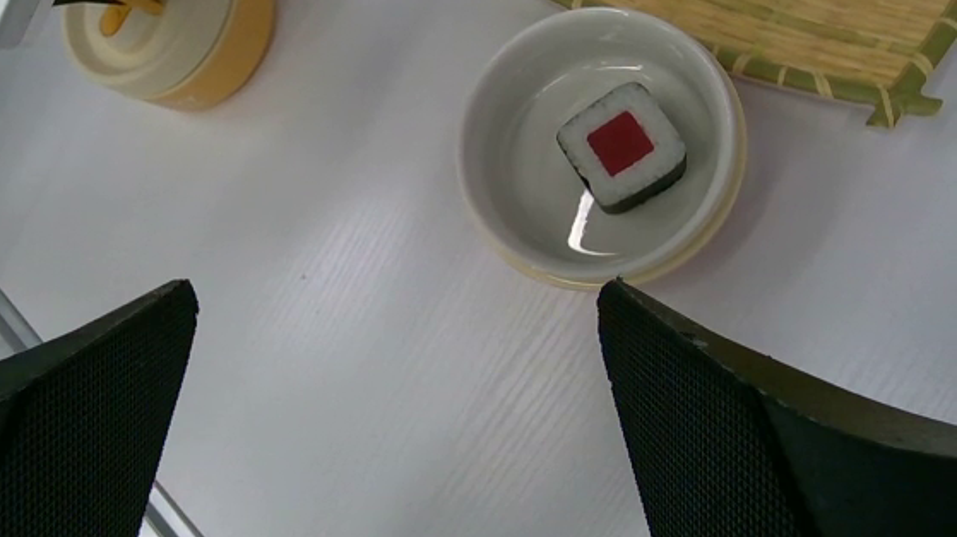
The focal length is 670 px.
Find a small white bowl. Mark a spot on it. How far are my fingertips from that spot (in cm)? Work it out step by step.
Where the fingertips would meet: at (392, 291), depth ≈ 14.9 cm
Small white bowl: at (533, 207), depth ≈ 30.9 cm
Forward = object depth - fingertip depth = 30.9 - 14.9 = 16.0 cm
Right of the fingertips ≈ 6.1 cm
Down from the fingertips ≈ -1.7 cm
Straight-line distance = sqrt(forward^2 + right^2 + down^2) = sqrt(16.0^2 + 6.1^2 + (-1.7)^2) = 17.2 cm
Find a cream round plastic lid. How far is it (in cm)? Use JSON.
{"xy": [156, 50], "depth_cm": 36.6}
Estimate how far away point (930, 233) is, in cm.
25.4
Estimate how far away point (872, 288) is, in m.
0.259
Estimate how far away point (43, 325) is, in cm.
46.2
